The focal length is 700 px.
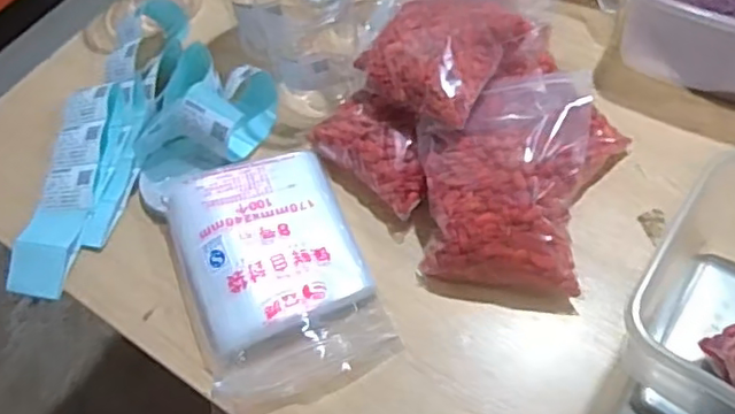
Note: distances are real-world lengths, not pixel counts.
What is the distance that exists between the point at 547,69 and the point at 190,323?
1.408 ft

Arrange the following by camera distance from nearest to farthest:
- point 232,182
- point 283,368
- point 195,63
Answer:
point 283,368 < point 232,182 < point 195,63

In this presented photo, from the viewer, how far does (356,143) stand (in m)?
0.698

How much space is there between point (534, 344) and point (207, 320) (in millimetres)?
299

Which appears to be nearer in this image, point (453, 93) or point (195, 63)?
point (453, 93)

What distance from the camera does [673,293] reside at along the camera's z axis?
0.565 m

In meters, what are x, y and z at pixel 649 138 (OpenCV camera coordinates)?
(0.296, -0.072, 0.724)

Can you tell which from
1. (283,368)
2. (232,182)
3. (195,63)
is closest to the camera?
(283,368)

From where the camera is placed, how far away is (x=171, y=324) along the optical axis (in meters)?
0.673

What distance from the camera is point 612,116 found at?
29.15 inches

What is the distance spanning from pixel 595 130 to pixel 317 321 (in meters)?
0.329

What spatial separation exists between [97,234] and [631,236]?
1.756ft

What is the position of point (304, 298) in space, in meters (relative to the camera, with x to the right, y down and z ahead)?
(-0.056, 0.082, 0.626)

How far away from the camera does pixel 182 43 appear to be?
2.558ft

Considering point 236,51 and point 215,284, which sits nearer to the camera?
point 215,284

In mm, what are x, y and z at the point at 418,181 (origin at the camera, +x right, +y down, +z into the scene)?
(50, -25, 679)

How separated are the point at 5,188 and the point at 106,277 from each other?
0.239 meters

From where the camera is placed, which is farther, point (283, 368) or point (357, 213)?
point (357, 213)

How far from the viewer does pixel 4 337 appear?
1502mm

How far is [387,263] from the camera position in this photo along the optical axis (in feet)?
2.241

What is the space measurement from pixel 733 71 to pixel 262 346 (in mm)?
543

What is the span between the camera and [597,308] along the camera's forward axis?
63.6cm

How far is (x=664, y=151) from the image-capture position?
0.715 m
